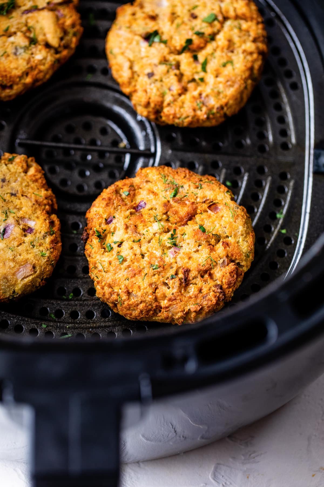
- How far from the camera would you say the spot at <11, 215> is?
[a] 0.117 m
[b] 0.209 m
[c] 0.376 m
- c
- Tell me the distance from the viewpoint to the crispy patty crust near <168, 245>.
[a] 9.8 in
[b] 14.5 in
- b
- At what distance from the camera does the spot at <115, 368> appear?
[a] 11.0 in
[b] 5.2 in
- a
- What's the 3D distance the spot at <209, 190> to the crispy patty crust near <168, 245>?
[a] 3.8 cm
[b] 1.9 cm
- a
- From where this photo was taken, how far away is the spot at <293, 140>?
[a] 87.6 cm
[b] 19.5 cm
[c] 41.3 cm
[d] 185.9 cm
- c
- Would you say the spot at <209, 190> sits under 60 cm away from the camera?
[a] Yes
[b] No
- a
